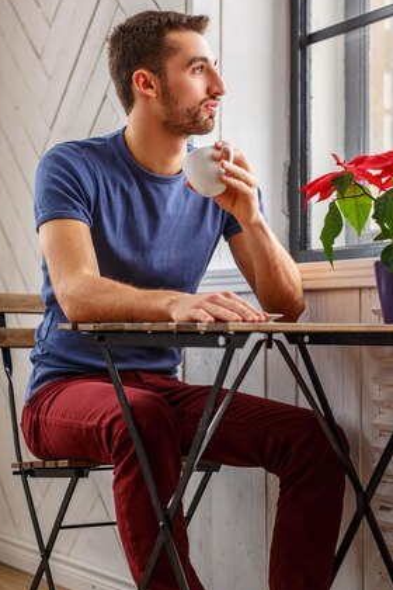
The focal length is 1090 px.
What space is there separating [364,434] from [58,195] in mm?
808

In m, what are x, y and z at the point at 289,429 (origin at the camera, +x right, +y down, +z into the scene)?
(0.18, 0.26, 2.11)

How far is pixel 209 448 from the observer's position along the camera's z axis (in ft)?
7.27

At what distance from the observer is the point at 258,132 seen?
9.21ft

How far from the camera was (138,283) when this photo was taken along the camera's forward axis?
2.38 m

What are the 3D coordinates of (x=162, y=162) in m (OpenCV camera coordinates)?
(-0.08, -0.30, 2.46)

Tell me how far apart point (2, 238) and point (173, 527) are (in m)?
2.15

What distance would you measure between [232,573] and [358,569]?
1.50 feet

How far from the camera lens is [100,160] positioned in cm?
239

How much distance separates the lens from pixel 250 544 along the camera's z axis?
8.52ft

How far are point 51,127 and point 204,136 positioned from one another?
857 millimetres

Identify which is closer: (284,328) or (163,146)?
(284,328)

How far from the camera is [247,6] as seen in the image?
2828 millimetres

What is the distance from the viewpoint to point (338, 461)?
210 cm

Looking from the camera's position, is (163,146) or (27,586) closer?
(163,146)

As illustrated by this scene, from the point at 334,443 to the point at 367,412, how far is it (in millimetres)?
283

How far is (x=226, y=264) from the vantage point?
2833mm

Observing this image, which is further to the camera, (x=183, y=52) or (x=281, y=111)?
(x=281, y=111)

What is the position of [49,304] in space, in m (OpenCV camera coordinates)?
(-0.33, 0.02, 2.42)

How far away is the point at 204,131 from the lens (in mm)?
2399

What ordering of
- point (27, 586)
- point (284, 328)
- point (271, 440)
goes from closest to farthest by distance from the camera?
point (284, 328) → point (271, 440) → point (27, 586)

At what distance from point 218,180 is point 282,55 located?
0.88 metres

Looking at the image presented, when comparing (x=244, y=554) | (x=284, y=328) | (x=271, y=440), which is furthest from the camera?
(x=244, y=554)
